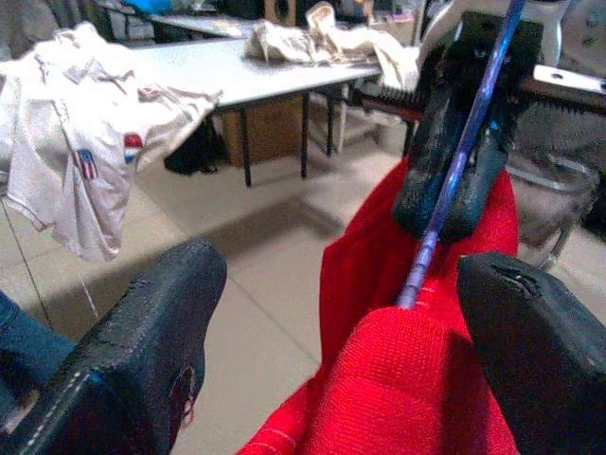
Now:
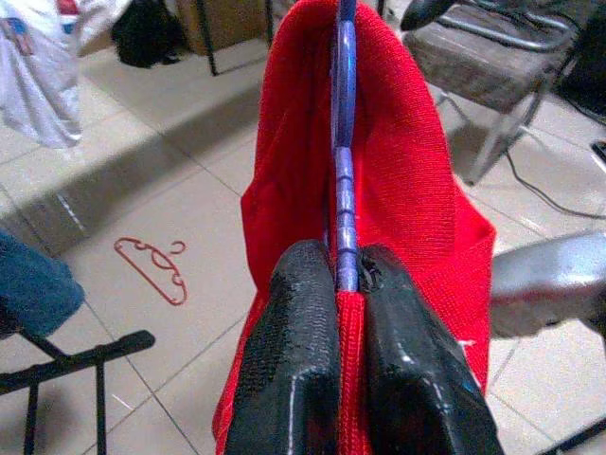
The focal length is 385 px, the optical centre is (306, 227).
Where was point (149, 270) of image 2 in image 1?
hidden
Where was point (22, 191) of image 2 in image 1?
[50, 286]
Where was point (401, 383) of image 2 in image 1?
on the gripper
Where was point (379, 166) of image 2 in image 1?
moved
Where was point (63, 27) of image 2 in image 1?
[126, 157]
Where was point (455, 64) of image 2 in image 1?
hidden
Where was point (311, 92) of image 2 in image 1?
moved
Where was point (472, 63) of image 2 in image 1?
hidden
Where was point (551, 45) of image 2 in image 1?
[575, 188]
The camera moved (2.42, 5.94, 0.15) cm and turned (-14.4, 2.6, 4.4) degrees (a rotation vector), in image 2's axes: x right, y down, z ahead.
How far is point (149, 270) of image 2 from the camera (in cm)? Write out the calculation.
In image 1: hidden, so can't triangulate
Depth ≈ 102.6 cm
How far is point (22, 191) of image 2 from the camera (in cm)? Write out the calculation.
In image 1: (50, 286)
Lens distortion: small
Corrected for the turn = (50, 286) rotated by (14.4, -2.6, -4.4) degrees = (29, 210)
Shift in y = 210 − 191 = 19 px
Pixels from centre = 210 − 227 = -17 px
Depth = (focal length × move down − pixels from centre × move ahead) / shift = (385 × 5.94 − (-17) × 0.15) / 19 = (2286.9 − (-2.55)) / 19 = 2289.45 / 19 = 120.5 cm
